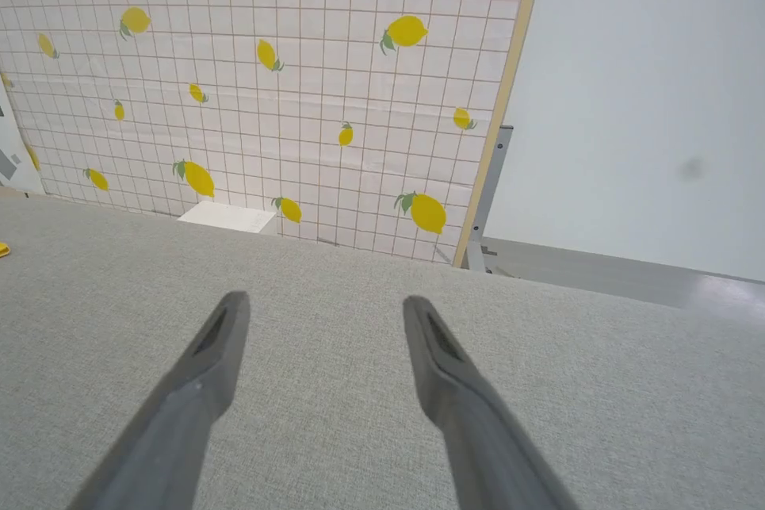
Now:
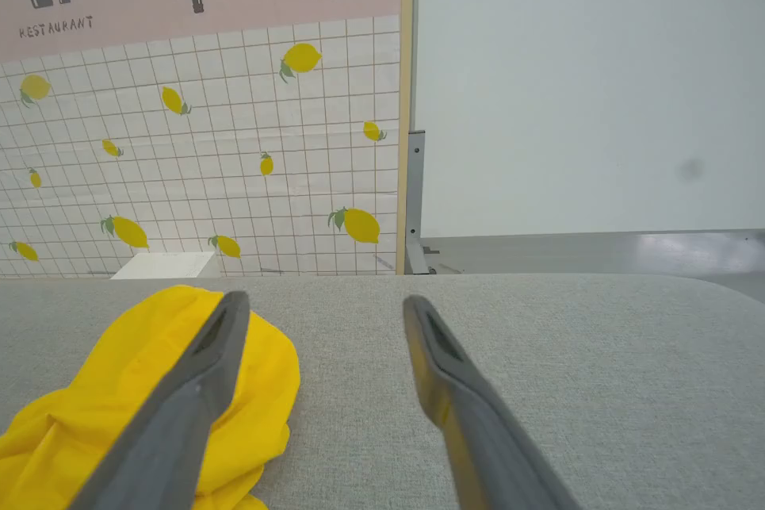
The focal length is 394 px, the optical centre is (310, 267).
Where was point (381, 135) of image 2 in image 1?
[470, 124]
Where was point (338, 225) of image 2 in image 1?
[404, 209]
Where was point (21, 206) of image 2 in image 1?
[101, 135]
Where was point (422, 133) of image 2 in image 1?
[510, 129]
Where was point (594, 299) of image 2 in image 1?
[683, 332]
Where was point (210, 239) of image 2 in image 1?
[274, 200]
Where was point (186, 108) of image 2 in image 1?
[278, 64]
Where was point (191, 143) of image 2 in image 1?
[275, 101]
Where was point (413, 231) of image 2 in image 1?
[476, 229]
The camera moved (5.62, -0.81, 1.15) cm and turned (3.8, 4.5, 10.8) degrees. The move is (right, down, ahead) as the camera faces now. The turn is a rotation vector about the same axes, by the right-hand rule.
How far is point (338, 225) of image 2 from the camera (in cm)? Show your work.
In image 1: (404, 209)
Lens distortion: small
With the camera's turn undone = (404, 209) rotated by (-3.8, -4.5, -10.8) degrees = (362, 223)
Shift in x = 362 - 338 = 24 px
Pixels from centre = 362 - 310 = 52 px
Depth = (focal length * move right - pixels from centre * move ahead) / shift = (394 * 5.62 - 52 * 1.15) / 24 = (2214.28 - 59.8) / 24 = 2154.48 / 24 = 89.8 cm
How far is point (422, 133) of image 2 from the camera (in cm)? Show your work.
In image 1: (510, 129)
Lens distortion: small
With the camera's turn undone = (510, 129) rotated by (-3.8, -4.5, -10.8) degrees = (444, 132)
Shift in x = 444 - 422 = 22 px
Pixels from centre = 444 - 310 = 134 px
Depth = (focal length * move right - pixels from centre * move ahead) / shift = (394 * 5.62 - 134 * 1.15) / 22 = (2214.28 - 154.1) / 22 = 2060.18 / 22 = 93.6 cm
